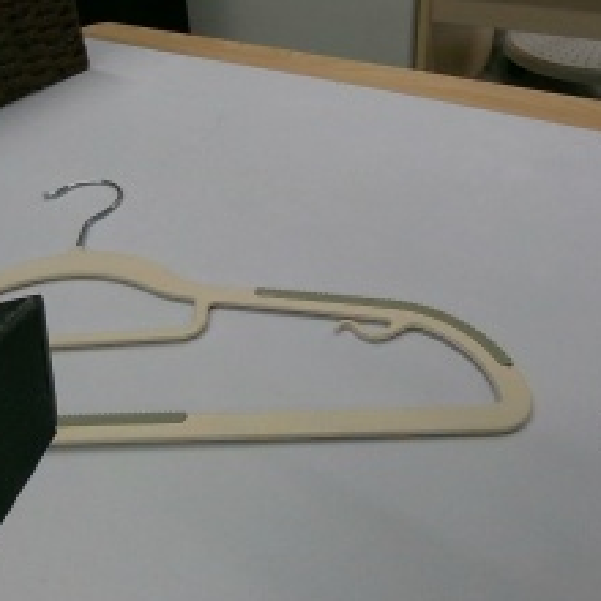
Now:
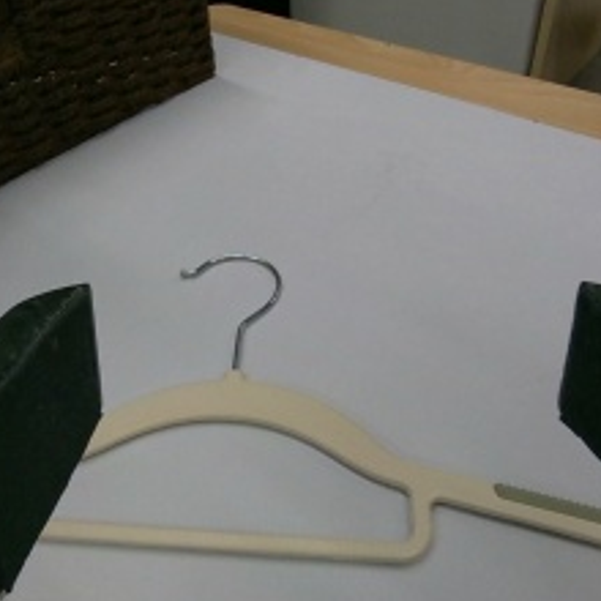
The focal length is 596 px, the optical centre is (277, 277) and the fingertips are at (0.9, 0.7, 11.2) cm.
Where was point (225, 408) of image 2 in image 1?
[67, 269]
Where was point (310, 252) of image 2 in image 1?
[152, 176]
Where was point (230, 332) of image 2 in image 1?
[78, 226]
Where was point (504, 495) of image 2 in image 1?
[261, 294]
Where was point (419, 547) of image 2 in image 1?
[194, 328]
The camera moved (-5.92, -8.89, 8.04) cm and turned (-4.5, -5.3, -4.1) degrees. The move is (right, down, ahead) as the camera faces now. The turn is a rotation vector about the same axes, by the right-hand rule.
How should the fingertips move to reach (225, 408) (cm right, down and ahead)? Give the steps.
Same point in image 1: (67, 269)
Lens distortion: small
Without the rotation = (67, 269) rotated by (4.5, 5.3, 4.1) degrees = (129, 210)
Disparity in y = 210 - 408 = -198 px
Pixels from centre = 210 - 277 = -67 px
Depth = (focal length · move down - pixels from centre · move ahead) / disparity = (596 · (-8.89) - (-67) · 8.04) / (-198) = (-5298.44 - (-538.68)) / (-198) = -4759.76 / (-198) = 24.0 cm
Right of the camera = (x - centre x) · depth / focal length = (225 - 277) · 24.0 / 596 = -2.1 cm
Down from the camera = (y - centre y) · depth / focal length = (408 - 277) · 24.0 / 596 = 5.3 cm
From the fingertips = (right, down, depth) - fingertips = (-2.1, 5.3, 24.0) - (0.9, 0.7, 11.2) = (-3.0, 4.6, 12.8) cm
If I closed now, would that point be between the fingertips? no
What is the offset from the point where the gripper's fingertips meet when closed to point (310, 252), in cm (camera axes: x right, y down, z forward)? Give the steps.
Same point in image 1: (152, 176)
Lens distortion: small
Without the rotation = (152, 176) rotated by (4.5, 5.3, 4.1) degrees = (216, 122)
Disparity in y = 122 - 252 = -130 px
Pixels from centre = 122 - 277 = -155 px
Depth = (focal length · move down - pixels from centre · move ahead) / disparity = (596 · (-8.89) - (-155) · 8.04) / (-130) = (-5298.44 - (-1246.2)) / (-130) = -4052.24 / (-130) = 31.2 cm
Right of the camera = (x - centre x) · depth / focal length = (310 - 277) · 31.2 / 596 = 1.7 cm
Down from the camera = (y - centre y) · depth / focal length = (252 - 277) · 31.2 / 596 = -1.3 cm
From the fingertips = (right, down, depth) - fingertips = (1.7, -1.3, 31.2) - (0.9, 0.7, 11.2) = (0.8, -2.0, 20.0) cm
If I closed now, would that point be between the fingertips? no
